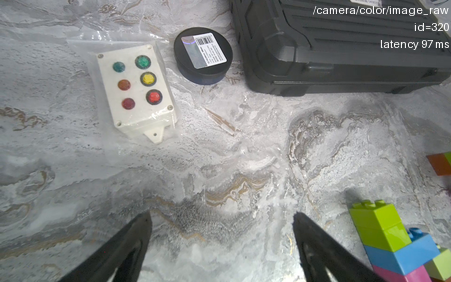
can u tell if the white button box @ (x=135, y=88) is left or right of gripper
left
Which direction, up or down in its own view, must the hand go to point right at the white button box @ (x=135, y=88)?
up
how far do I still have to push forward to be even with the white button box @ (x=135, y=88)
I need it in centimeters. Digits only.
10.3
